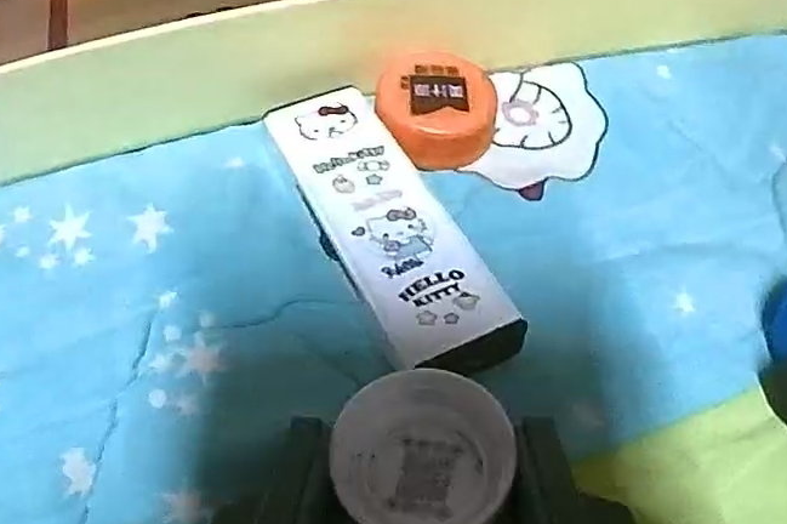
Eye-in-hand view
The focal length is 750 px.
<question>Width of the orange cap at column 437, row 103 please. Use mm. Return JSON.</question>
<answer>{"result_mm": 28}</answer>
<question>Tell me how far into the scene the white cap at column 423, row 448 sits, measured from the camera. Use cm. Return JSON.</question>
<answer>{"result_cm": 11.7}</answer>
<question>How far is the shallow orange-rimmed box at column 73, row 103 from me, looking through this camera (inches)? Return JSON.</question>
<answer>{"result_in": 6.1}</answer>
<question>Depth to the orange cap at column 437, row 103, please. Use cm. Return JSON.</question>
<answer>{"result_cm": 17.2}</answer>
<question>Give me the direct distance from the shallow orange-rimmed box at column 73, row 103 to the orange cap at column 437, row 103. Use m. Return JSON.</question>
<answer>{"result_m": 0.085}</answer>
